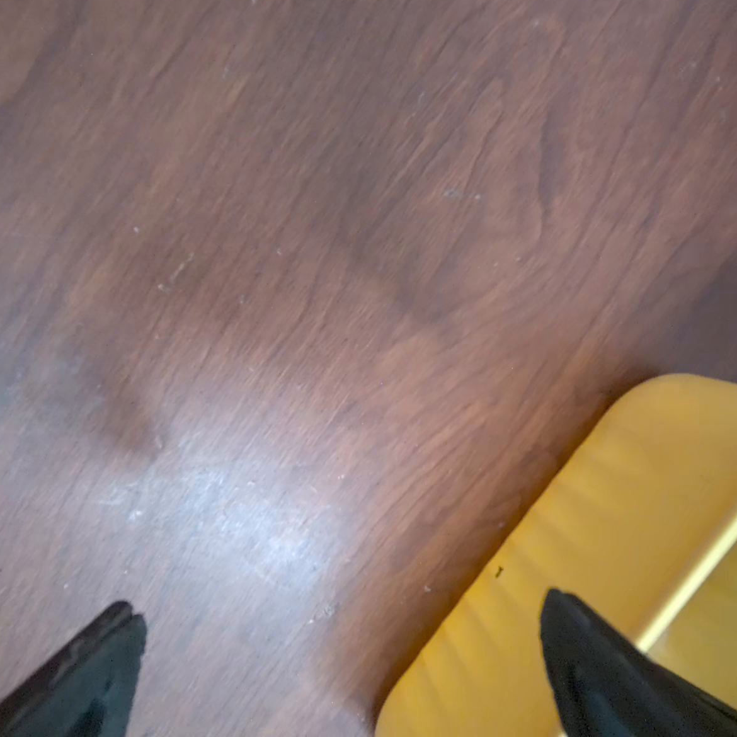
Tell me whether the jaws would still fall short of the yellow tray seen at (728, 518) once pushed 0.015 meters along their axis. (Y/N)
Y.

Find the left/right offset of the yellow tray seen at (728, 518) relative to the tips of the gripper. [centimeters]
Right: 12 centimeters.

